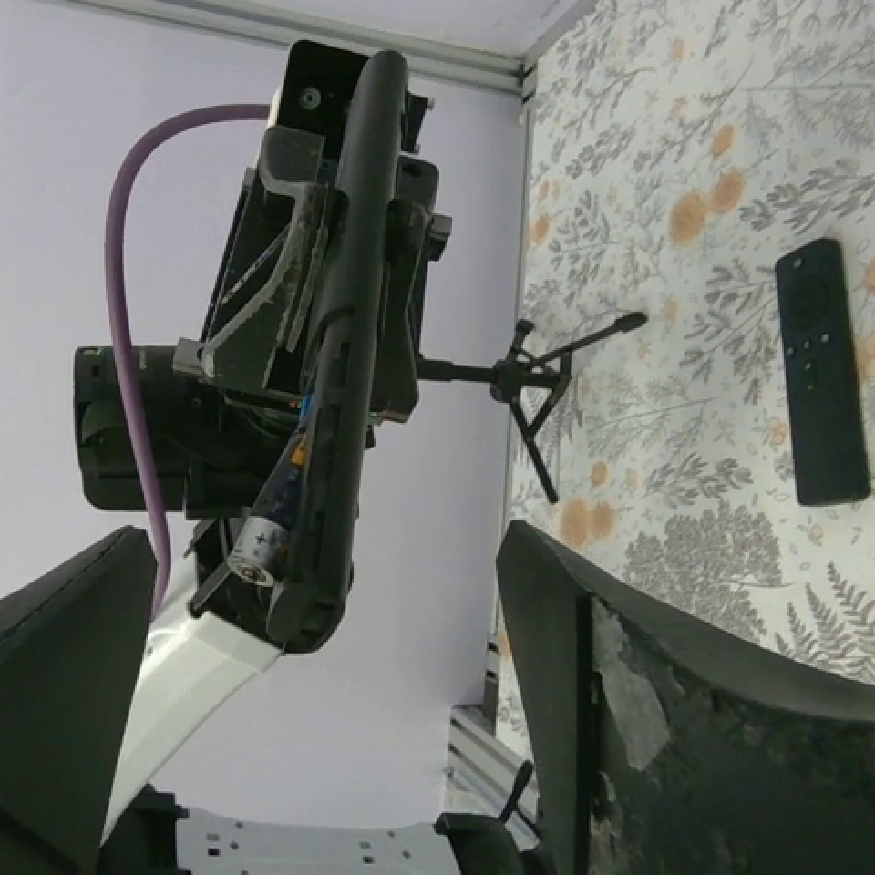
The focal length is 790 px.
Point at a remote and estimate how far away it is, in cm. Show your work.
Pixel: (808, 272)
Edge pixels: (807, 246), (834, 502)
Size in the image = sqrt((834 - 807)**2 + (502 - 246)**2) = 257 px
True size ~ 14.9 cm
Depth = focal length * true size / size in the image = 790 * 14.9 / 257 = 45.8 cm
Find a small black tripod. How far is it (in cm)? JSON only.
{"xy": [524, 372], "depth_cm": 69.6}
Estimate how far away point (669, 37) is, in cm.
61.1
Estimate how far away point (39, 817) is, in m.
0.090
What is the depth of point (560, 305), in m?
0.741
